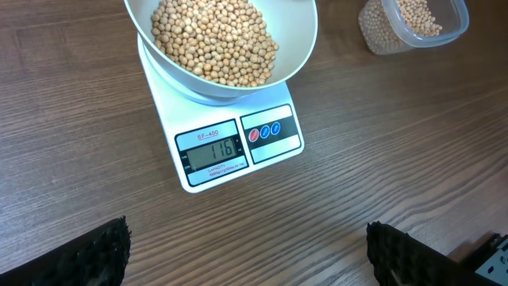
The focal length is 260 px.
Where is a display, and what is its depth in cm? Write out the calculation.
Position in the image: (209, 154)
Edges: (189, 161), (234, 146)
Span in pixels = √((234 - 189)² + (161 - 146)²) = 47 px
Actual span ≈ 5.0 cm
Depth = focal length · actual span / span in pixels = 260 · 5.0 / 47 = 27.7 cm
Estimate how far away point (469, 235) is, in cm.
41.0
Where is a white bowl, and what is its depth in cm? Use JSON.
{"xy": [290, 15], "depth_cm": 26.5}
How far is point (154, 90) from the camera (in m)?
0.255
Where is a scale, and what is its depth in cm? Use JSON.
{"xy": [233, 134], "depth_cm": 28.0}
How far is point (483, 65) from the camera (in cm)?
51.5
